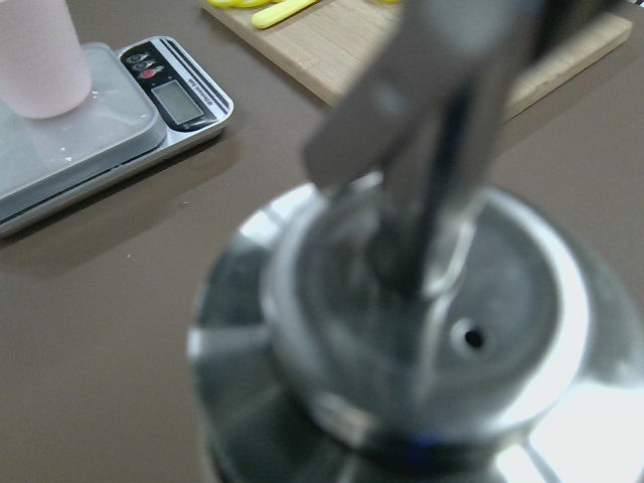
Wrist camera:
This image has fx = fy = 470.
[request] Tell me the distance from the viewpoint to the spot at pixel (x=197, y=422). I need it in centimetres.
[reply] 23.3
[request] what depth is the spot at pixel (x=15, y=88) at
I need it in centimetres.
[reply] 29.9
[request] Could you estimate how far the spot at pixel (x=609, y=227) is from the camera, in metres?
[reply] 0.283
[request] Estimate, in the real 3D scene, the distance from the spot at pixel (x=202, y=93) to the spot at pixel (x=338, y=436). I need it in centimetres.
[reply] 32.1
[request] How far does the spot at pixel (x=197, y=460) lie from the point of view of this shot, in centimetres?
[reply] 22.3
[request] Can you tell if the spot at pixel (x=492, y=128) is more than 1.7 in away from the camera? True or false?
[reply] true
